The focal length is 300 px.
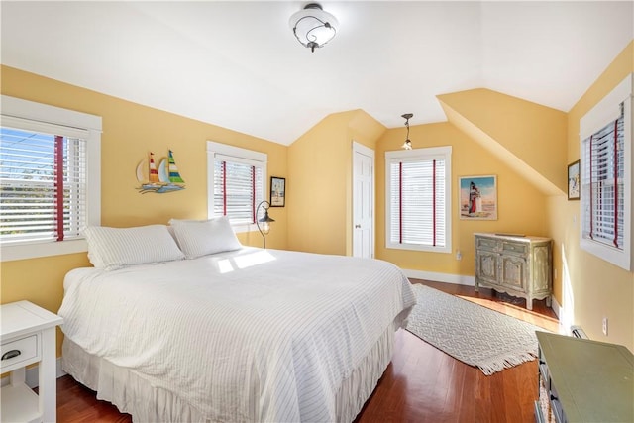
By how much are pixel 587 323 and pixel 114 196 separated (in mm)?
4174

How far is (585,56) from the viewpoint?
83.9 inches

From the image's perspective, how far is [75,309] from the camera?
6.71 feet

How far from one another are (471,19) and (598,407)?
2.34m

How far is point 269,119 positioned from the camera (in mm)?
4051

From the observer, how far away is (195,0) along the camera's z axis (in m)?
2.03

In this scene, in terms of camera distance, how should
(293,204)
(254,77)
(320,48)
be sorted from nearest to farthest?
(320,48)
(254,77)
(293,204)

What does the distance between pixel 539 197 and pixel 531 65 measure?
230 cm

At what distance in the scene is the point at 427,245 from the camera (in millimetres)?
4961

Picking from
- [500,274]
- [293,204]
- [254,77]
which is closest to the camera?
[254,77]

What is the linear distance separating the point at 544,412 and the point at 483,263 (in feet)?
9.15

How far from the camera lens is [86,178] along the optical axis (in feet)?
8.20

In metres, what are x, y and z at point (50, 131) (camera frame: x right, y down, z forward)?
(-2.01, -0.61, 2.28)

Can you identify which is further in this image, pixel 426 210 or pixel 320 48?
pixel 426 210

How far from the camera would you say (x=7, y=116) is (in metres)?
2.06

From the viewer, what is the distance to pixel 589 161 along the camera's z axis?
2506 millimetres

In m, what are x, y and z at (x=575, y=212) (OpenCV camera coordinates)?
(2.45, 0.01, 2.87)

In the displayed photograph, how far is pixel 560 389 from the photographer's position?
1179mm

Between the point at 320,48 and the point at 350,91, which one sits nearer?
the point at 320,48

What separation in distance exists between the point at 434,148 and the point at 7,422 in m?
5.23

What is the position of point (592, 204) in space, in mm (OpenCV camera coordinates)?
(2228, -56, 2436)

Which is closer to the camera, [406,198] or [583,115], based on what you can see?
[583,115]

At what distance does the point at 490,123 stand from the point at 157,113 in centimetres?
364
